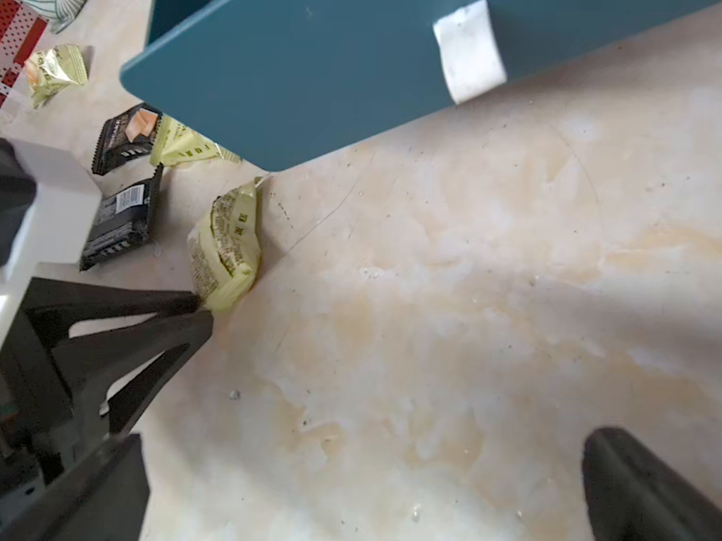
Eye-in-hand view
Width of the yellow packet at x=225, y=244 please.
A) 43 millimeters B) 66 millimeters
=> A
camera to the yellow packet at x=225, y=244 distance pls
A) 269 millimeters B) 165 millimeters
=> A
